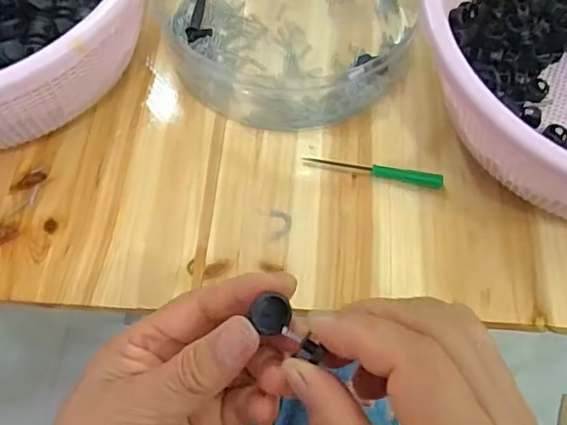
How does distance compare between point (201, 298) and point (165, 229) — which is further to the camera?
point (165, 229)

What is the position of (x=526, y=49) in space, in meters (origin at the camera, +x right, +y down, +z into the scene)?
(0.186, -0.125, 0.423)

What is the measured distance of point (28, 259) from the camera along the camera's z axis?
37.7 centimetres

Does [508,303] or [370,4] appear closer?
[508,303]

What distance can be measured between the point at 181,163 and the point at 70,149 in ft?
0.27

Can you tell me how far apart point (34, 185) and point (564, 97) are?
395 millimetres

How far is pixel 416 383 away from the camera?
0.17m

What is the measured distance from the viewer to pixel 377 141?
1.343 ft

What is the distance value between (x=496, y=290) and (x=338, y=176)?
0.13m

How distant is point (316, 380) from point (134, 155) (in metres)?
0.26

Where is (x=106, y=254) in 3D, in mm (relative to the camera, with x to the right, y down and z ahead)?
(-115, 27, 377)

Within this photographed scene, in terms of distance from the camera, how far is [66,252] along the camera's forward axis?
0.38m

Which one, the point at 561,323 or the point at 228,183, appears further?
the point at 228,183

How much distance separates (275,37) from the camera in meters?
0.45

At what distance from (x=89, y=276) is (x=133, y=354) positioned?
13.8cm

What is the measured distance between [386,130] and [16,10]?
0.27 meters

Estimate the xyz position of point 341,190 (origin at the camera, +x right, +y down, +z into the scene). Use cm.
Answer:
(4.1, -1.5, 39.3)

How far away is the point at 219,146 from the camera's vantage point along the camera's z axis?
1.350ft

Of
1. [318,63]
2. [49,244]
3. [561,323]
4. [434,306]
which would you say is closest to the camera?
[434,306]

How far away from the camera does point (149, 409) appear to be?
0.738ft

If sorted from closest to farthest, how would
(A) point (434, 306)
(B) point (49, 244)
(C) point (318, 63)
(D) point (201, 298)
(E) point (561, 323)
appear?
(A) point (434, 306) < (D) point (201, 298) < (E) point (561, 323) < (B) point (49, 244) < (C) point (318, 63)

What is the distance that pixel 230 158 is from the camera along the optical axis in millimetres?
406

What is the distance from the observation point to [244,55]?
1.450ft
